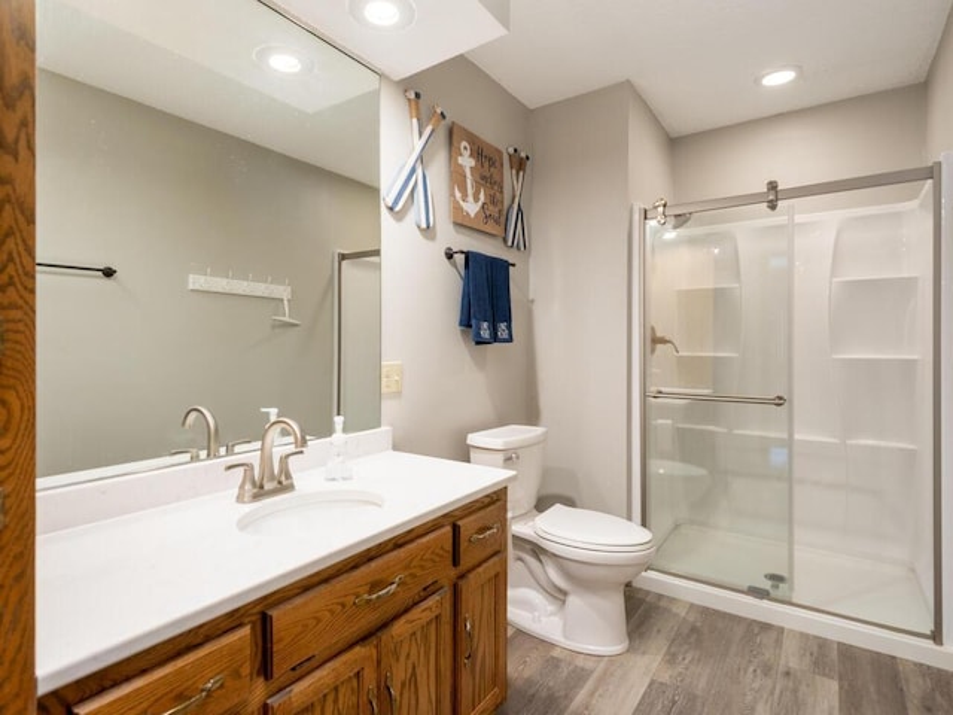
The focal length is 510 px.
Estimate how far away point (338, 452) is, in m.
1.506
